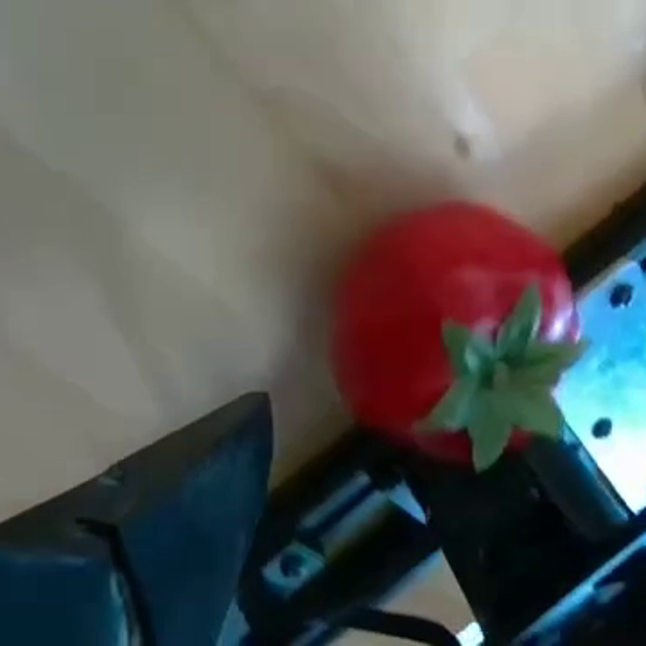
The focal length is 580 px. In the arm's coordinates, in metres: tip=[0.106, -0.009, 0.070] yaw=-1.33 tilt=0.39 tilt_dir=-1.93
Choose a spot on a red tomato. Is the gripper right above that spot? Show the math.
Red tomato: pixel (444, 268)
Going straight down, the gripper lands at: (395, 305)
Error right in the image: about 0.012 m
Error up in the image: about 0.008 m
Image right, in the arm's axes = (cos(yaw), sin(yaw)) = (cos(-1.33), sin(-1.33)) = (0.238, -0.971)
Image up, in the arm's axes = (-sin(yaw), cos(yaw)) = (0.971, 0.238)
Move = error right * image right + error up * image up = 0.012 * (0.238, -0.971) + 0.008 * (0.971, 0.238) = (0.011, -0.010) m
Goal = tip + move = (0.106, -0.009) + (0.011, -0.010) = (0.117, -0.019) m
Distance to move = sqrt(0.011^2 + (-0.010)^2) = 0.015 m
Lined up (within 0.02 m)? 0.015 < 0.02, so yes
